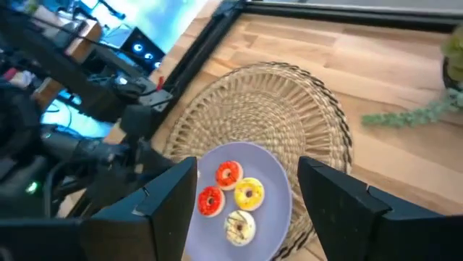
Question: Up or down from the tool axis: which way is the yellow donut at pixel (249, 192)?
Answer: down

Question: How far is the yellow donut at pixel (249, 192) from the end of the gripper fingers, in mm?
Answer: 262 mm

